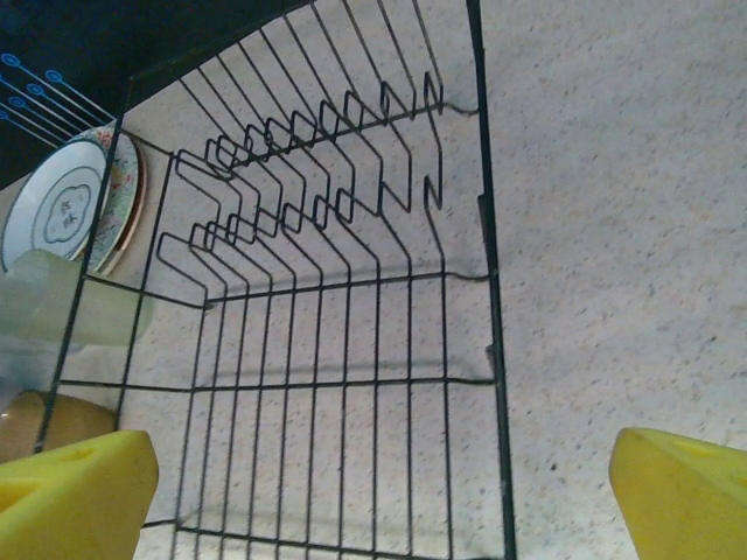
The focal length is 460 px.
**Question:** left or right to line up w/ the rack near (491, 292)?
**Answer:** Right.

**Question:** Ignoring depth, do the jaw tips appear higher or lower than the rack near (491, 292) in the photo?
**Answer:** Lower.

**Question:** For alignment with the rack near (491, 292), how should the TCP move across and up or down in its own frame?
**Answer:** Right 5.3 centimeters, down 2.6 centimeters.

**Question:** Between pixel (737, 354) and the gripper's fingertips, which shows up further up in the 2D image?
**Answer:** Pixel (737, 354).

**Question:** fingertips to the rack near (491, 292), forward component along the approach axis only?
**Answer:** 12.3 centimeters.

